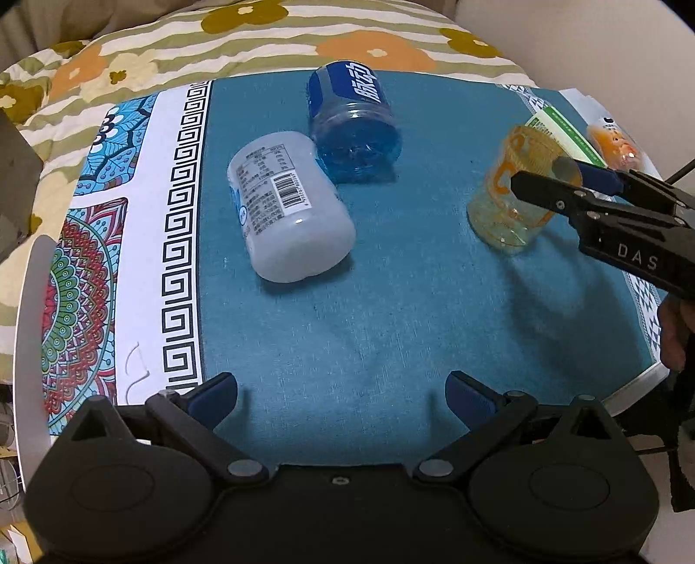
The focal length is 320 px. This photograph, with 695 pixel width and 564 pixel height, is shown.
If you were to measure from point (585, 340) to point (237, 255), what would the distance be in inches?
10.83

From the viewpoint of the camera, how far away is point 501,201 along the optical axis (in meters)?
0.190

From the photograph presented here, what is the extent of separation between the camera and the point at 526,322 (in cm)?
20.9

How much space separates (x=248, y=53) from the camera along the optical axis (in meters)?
0.580

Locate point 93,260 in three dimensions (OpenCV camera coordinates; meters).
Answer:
(-0.186, -0.030, 0.189)

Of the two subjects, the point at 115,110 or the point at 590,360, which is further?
the point at 115,110

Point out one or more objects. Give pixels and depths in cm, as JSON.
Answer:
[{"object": "white cup", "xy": [286, 207], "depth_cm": 15.1}, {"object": "blue cup", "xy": [351, 121], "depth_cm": 18.4}]

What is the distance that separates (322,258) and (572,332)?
0.204 meters

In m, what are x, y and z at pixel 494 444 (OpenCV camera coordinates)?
(0.037, 0.035, 0.067)

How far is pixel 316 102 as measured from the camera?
7.86 inches

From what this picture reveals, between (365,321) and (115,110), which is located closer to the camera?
(365,321)

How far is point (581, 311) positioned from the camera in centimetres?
21.9

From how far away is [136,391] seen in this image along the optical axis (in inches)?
6.48

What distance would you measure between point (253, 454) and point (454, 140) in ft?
0.996

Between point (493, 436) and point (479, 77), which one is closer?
point (493, 436)

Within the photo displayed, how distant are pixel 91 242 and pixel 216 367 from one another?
14.9 centimetres

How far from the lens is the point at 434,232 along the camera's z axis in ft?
0.741

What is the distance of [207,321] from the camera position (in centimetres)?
18.6
